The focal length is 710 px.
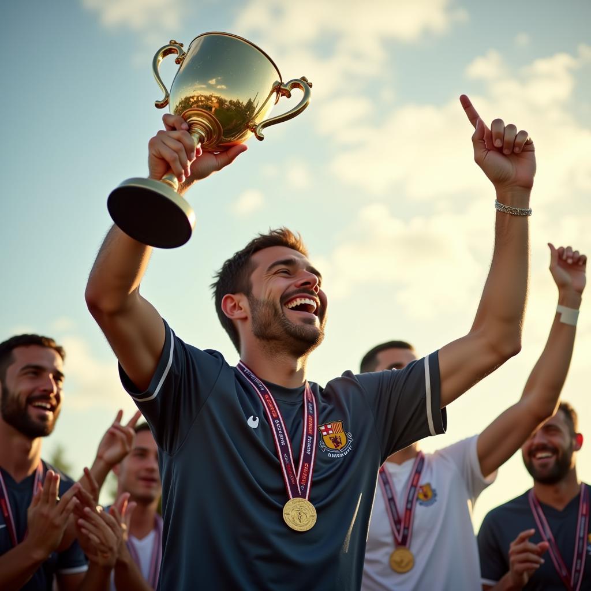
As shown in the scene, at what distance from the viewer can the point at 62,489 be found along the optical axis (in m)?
5.95

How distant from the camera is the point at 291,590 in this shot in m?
2.71

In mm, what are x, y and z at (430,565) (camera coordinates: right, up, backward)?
(911, -1825, -4824)

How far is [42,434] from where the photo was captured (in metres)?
5.84

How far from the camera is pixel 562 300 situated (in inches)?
193

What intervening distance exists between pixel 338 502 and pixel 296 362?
80 centimetres

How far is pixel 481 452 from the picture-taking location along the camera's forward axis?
17.1 ft

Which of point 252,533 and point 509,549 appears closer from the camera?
point 252,533

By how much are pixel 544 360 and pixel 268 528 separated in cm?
291

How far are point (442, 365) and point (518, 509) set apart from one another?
3.64 m

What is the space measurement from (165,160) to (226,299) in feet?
4.70

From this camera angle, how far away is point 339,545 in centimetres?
289

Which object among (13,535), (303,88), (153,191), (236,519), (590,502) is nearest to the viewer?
(153,191)

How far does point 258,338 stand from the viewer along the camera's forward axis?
3660 millimetres

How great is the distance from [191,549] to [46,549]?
2.45 metres

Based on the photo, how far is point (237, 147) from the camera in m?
3.20

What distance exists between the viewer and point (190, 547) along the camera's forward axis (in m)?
2.79

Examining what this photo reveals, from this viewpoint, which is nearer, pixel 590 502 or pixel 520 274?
pixel 520 274

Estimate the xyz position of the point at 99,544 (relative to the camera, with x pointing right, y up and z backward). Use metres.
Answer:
(-1.38, -1.75, -5.01)

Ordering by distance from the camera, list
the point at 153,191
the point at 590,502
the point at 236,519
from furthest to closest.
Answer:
the point at 590,502, the point at 236,519, the point at 153,191

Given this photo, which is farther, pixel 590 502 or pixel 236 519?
pixel 590 502

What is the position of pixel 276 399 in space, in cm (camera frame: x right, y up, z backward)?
(-9, -49, -338)

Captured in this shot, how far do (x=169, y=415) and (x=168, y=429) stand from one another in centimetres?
7
